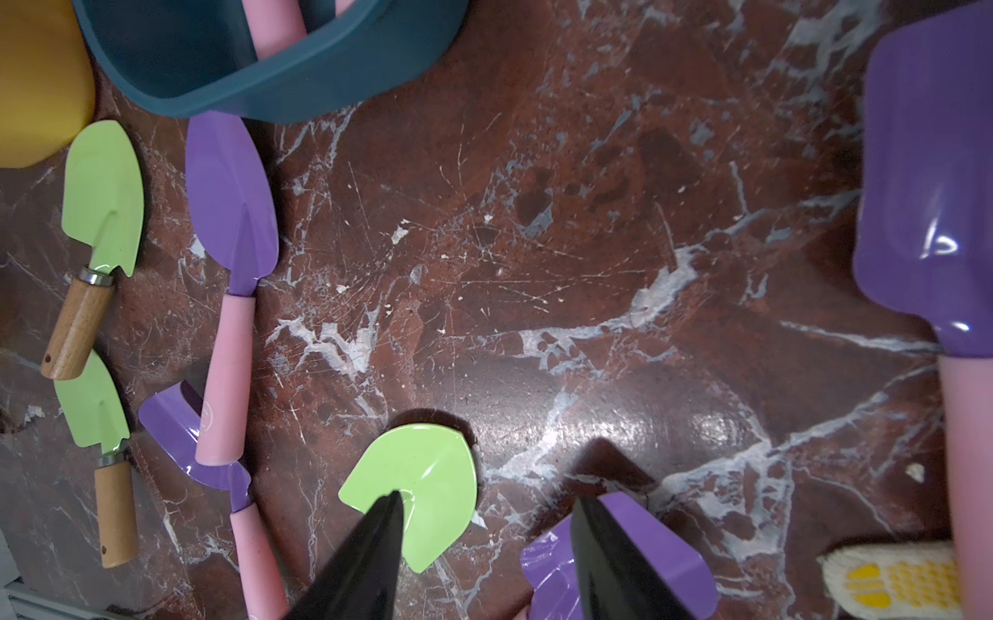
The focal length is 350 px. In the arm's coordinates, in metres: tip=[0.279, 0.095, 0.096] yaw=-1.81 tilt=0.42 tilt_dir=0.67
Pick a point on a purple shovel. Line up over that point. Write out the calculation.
Purple shovel: pixel (232, 212)
Going straight down, the gripper lands at: (546, 380)
Gap right in the picture ~ -0.196 m
Gap up in the picture ~ 0.080 m
Picture right, in the arm's axes = (cos(yaw), sin(yaw)) = (cos(-1.81), sin(-1.81)) = (-0.237, -0.972)
Picture up, in the arm's axes = (-sin(yaw), cos(yaw)) = (0.972, -0.237)
Move = gap right * picture right + gap up * picture up = -0.196 * (-0.237, -0.972) + 0.080 * (0.972, -0.237) = (0.124, 0.172) m
New position = tip + move = (0.279, 0.095) + (0.124, 0.172) = (0.403, 0.267) m
Length of the move = sqrt(0.124**2 + 0.172**2) = 0.212 m
Lined up already (within 0.02 m)? 0.212 >= 0.02, so no
